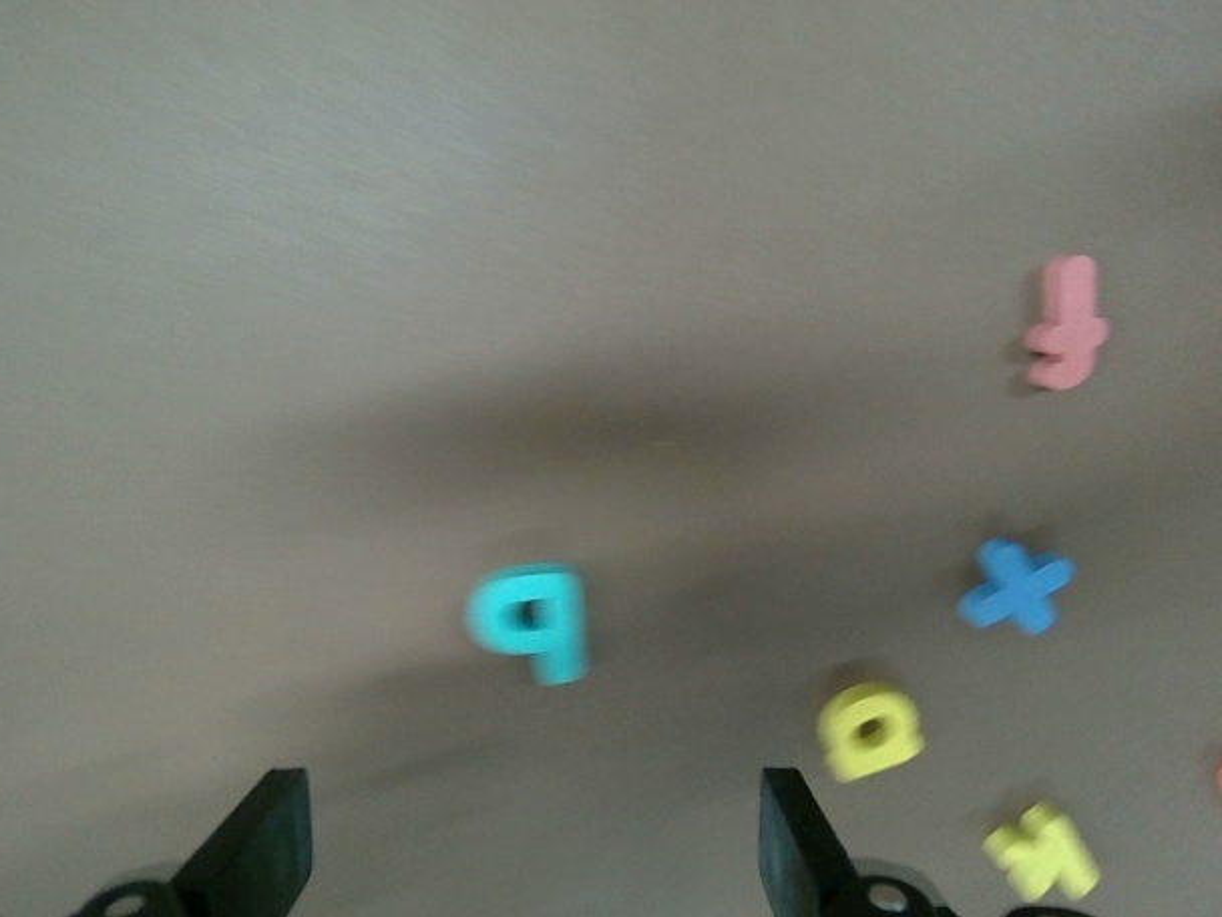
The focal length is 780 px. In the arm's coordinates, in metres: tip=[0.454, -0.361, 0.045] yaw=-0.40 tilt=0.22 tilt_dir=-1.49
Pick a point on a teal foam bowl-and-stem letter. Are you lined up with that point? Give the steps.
Teal foam bowl-and-stem letter: pixel (531, 620)
Spot straight below the gripper: (528, 670)
Error right in the picture: about 0.001 m
Error up in the picture: about 0.016 m
Picture right, in the arm's axes = (cos(yaw), sin(yaw)) = (cos(-0.40), sin(-0.40)) = (0.921, -0.389)
Picture up, in the arm's axes = (-sin(yaw), cos(yaw)) = (0.389, 0.921)
Move = error right * picture right + error up * picture up = 0.001 * (0.921, -0.389) + 0.016 * (0.389, 0.921) = (0.007, 0.014) m
Goal = tip + move = (0.454, -0.361) + (0.007, 0.014) = (0.461, -0.347) m
Distance to move = sqrt(0.007^2 + 0.014^2) = 0.016 m
Lined up (within 0.02 m)? 0.016 < 0.02, so yes
